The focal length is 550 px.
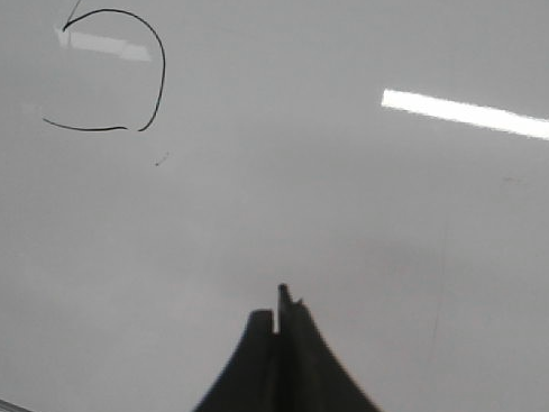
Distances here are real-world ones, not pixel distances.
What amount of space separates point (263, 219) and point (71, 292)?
0.155 metres

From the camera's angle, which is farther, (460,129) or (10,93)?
(10,93)

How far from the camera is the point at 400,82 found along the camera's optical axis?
326mm

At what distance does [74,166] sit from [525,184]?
29.1cm

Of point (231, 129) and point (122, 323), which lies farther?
point (122, 323)

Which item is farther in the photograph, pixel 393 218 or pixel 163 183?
pixel 163 183

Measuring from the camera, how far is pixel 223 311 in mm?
371

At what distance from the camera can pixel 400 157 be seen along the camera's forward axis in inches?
13.03

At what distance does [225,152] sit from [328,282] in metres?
0.107

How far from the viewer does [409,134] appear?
12.92 inches

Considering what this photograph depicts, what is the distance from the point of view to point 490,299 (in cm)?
32.7

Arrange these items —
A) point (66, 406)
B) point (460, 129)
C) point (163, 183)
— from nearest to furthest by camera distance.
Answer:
point (460, 129) → point (163, 183) → point (66, 406)

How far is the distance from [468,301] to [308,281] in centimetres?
9.7

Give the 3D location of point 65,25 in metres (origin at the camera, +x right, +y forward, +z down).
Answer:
(-0.142, 0.377, -0.123)

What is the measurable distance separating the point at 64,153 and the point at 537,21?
0.309m

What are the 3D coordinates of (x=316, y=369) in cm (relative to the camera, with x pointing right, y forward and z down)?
(0.6, 8.7, 2.6)

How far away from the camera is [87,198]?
1.272 feet

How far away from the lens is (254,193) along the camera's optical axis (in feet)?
1.170

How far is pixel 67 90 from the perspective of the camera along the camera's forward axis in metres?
0.382

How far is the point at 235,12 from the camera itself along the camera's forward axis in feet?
1.139

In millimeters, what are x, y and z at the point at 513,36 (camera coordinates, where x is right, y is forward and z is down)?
(132, 308, -94)

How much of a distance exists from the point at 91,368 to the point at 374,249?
0.730 ft

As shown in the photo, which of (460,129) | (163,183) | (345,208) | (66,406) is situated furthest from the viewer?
(66,406)
